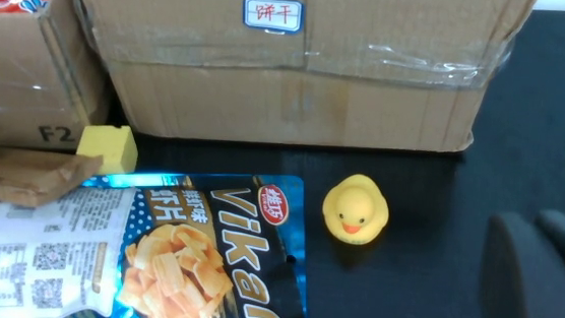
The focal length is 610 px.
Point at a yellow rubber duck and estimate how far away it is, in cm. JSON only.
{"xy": [357, 212], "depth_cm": 42.8}
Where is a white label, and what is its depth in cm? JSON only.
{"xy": [47, 261], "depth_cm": 39.4}
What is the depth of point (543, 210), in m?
0.473
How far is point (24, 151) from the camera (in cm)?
47.6
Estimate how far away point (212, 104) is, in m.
0.477
